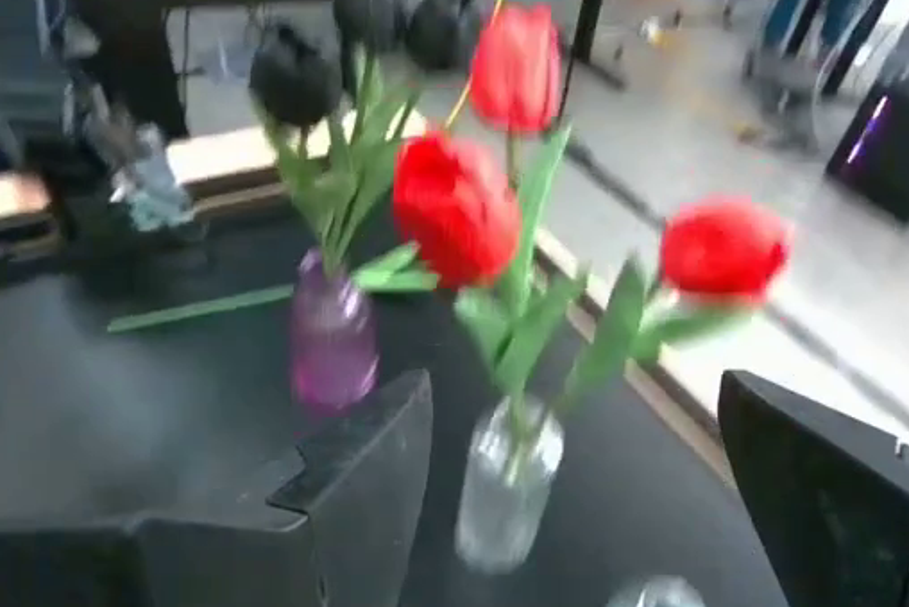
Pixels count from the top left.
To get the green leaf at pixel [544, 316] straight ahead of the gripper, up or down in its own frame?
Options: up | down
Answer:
down
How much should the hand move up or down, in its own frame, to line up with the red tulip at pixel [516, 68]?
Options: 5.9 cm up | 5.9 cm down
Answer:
5.9 cm up
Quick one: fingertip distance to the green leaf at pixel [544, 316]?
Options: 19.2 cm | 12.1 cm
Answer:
12.1 cm
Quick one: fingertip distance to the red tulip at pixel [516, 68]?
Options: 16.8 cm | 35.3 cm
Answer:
16.8 cm
